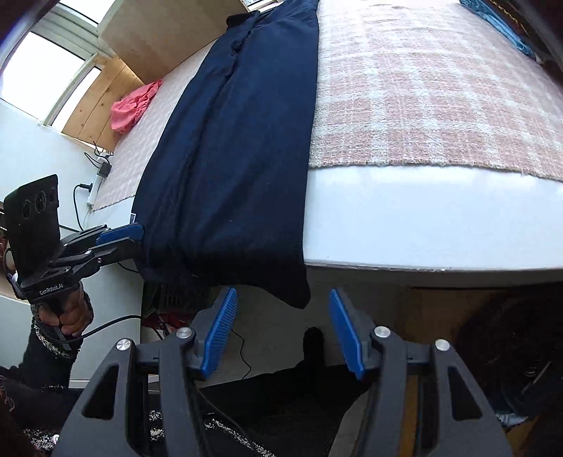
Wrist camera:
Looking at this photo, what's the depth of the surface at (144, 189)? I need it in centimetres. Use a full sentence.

From the viewpoint of this photo, the surface at (144, 189) is 26.3 centimeters away.

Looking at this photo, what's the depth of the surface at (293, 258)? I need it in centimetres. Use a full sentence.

From the viewpoint of this photo, the surface at (293, 258) is 13.5 centimeters away.

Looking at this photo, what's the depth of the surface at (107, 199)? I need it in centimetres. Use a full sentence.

From the viewpoint of this photo, the surface at (107, 199) is 44.6 centimeters away.

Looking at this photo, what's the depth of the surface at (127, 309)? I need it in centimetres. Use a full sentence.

From the viewpoint of this photo, the surface at (127, 309) is 70.1 centimeters away.

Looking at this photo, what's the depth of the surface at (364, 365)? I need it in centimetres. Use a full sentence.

From the viewpoint of this photo, the surface at (364, 365) is 6.0 centimeters away.

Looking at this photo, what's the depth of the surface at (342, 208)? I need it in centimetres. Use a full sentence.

From the viewpoint of this photo, the surface at (342, 208) is 13.1 centimeters away.

